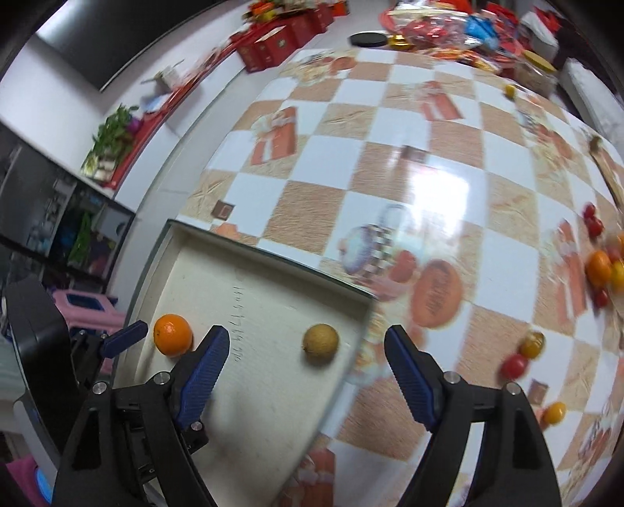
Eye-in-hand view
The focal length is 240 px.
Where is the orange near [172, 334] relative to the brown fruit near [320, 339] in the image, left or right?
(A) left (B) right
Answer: (A)
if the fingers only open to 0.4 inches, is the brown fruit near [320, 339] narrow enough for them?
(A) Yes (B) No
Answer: (B)
